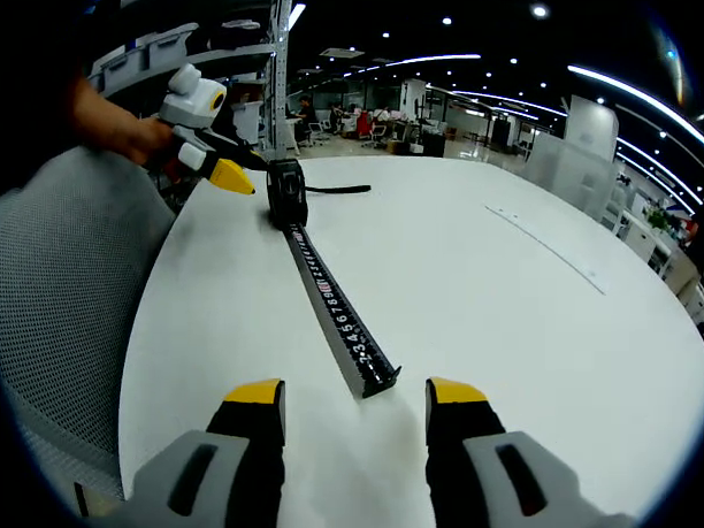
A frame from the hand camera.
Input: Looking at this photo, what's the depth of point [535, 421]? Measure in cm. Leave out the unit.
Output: 11.3
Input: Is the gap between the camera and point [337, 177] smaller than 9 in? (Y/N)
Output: N.
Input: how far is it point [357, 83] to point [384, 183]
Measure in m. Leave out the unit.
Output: 6.495
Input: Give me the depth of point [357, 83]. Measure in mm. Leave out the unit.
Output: 5108
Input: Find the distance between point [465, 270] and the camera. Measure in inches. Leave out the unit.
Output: 10.2
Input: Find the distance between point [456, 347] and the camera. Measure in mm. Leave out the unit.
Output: 176
